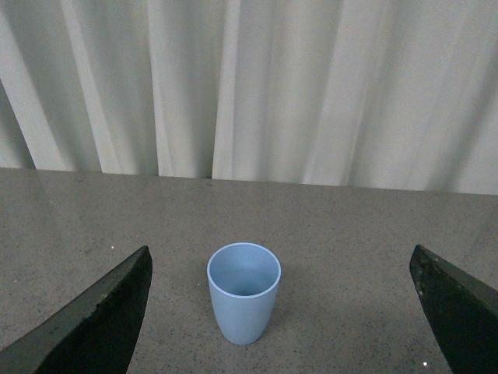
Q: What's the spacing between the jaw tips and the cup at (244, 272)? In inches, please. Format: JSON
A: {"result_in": 11.7}
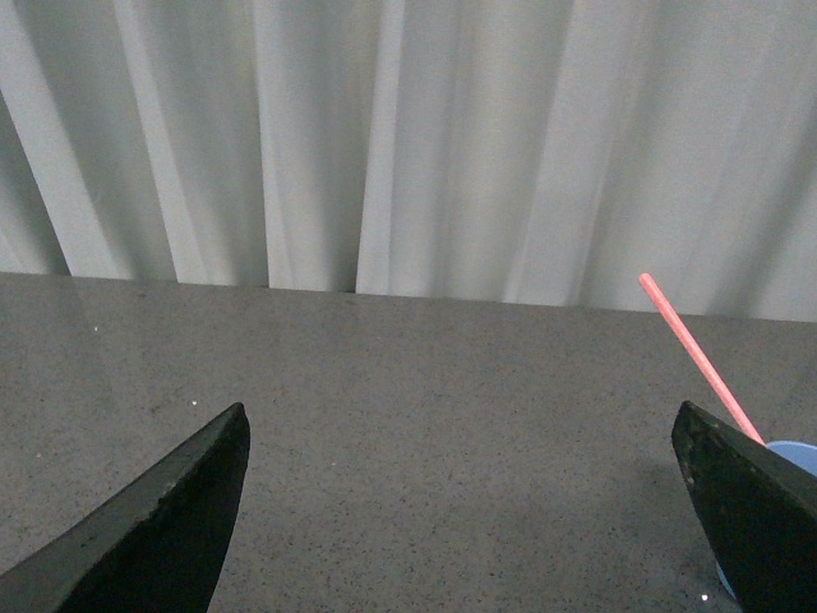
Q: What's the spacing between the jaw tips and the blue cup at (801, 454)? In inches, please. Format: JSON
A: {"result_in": 14.5}
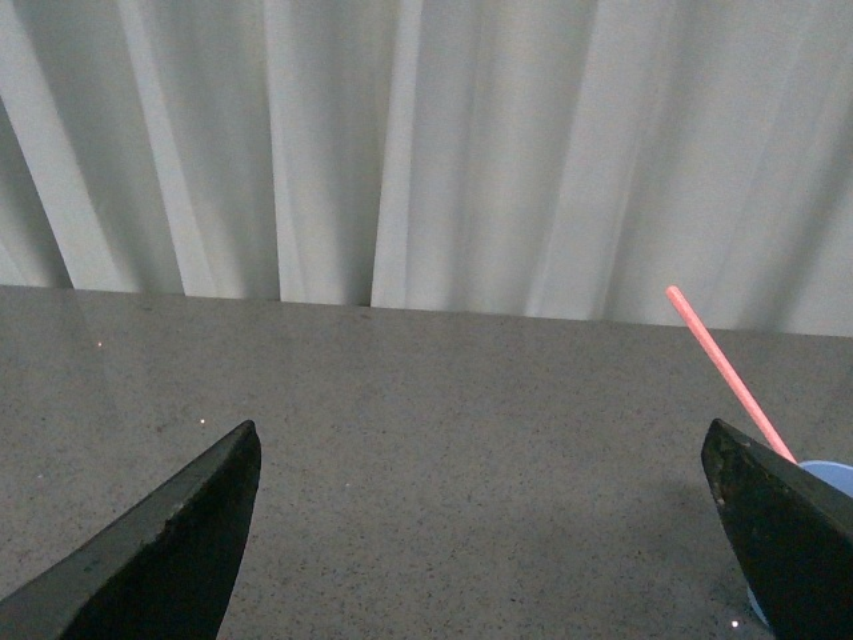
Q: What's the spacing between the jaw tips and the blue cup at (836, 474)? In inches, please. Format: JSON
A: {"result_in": 14.4}
